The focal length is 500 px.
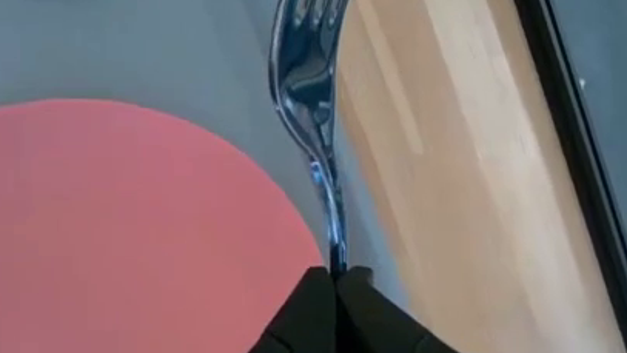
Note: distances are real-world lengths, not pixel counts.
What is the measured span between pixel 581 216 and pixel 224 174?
33.4cm

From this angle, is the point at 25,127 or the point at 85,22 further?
the point at 85,22

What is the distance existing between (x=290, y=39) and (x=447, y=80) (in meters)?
0.300

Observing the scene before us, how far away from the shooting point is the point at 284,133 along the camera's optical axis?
296 millimetres

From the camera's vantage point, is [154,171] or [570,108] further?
[570,108]

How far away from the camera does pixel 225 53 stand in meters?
0.283

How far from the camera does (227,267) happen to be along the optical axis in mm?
254

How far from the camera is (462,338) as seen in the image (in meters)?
0.349

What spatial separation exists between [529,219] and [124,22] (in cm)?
32.6

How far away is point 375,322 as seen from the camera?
7.9 cm

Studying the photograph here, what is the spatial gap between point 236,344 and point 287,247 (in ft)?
0.189

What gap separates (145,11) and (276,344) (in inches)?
9.35

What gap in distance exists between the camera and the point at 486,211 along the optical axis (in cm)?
37.8

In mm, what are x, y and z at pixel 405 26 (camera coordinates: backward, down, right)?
(-361, -104, 64)

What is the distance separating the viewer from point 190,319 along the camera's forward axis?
0.795ft

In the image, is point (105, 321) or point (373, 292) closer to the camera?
point (373, 292)

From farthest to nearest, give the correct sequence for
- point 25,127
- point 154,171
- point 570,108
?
1. point 570,108
2. point 154,171
3. point 25,127

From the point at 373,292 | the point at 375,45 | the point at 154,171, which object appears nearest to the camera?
the point at 373,292

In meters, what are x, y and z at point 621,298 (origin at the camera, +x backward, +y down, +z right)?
(-0.440, 0.107, 0.268)

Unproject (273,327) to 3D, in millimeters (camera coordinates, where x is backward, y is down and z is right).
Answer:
(-76, 24, -6)

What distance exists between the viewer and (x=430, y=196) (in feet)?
1.153

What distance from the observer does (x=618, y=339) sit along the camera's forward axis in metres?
0.444

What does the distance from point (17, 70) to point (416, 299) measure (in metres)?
0.267
